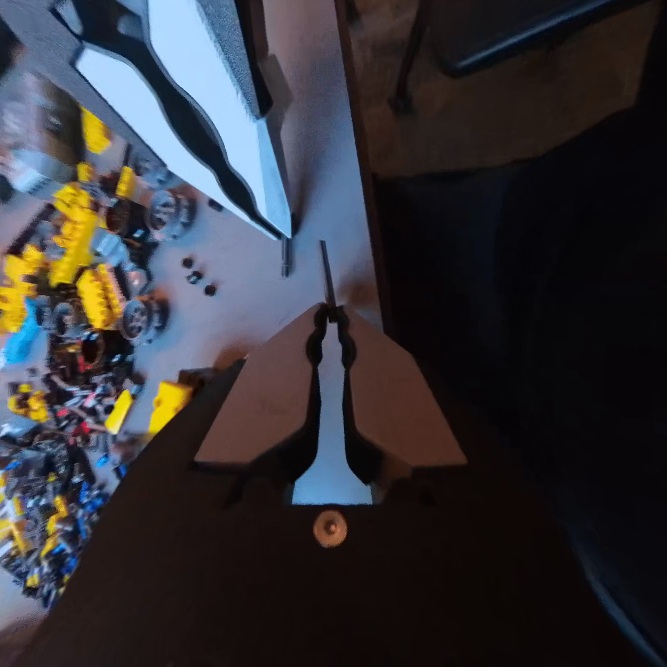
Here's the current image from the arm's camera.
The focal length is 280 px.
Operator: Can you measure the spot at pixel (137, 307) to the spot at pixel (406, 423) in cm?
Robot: approx. 22 cm
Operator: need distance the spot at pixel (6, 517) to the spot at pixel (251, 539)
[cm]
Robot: approx. 44 cm
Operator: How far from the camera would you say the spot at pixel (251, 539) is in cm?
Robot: approx. 5 cm
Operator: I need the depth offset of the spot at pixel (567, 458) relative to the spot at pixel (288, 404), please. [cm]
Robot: approx. 7 cm
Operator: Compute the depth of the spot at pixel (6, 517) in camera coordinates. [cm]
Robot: approx. 30 cm
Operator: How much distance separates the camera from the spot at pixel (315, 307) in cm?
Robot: approx. 12 cm
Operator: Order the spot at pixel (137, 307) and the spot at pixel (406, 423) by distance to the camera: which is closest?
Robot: the spot at pixel (406, 423)
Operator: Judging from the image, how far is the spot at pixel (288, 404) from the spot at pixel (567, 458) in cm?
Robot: approx. 16 cm
